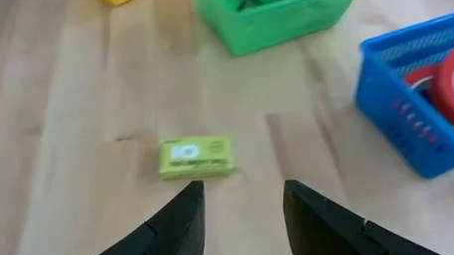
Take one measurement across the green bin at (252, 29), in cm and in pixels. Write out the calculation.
True span: about 14.9 cm
Edges: (198, 10), (345, 10)
Apparent span = 345 - 198 = 147 px
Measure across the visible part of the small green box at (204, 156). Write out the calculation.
True span: about 5.1 cm
Edges: (160, 159), (231, 155)
Apparent span = sqrt((231 - 160)^2 + (159 - 155)^2) = 71 px
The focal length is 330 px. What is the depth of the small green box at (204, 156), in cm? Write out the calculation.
Depth = focal length * true span / apparent span = 330 * 5.1 / 71 = 23.7 cm
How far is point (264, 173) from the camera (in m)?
0.243
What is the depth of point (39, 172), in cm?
23.4
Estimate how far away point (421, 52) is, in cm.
28.2
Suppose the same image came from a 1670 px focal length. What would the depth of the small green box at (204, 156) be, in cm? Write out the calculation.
Depth = focal length * true span / apparent span = 1670 * 5.1 / 71 = 120.0 cm
